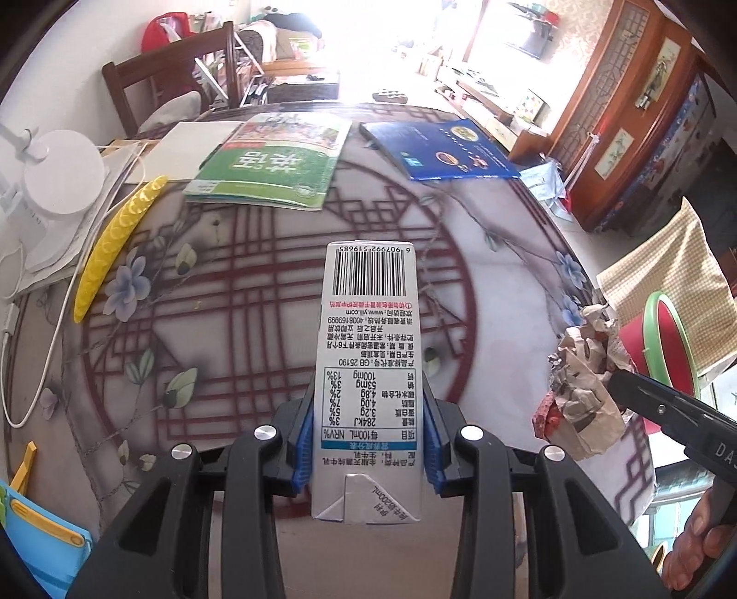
In this photo, of the spot at pixel <572, 303> and the spot at pixel <552, 435>, the more distant one is the spot at pixel <572, 303>.
The actual distance between the spot at pixel <572, 303> and the spot at pixel <552, 435> is close to 25.4 cm.
The distance from the camera to the spot at pixel <438, 94> is 273.9 cm.
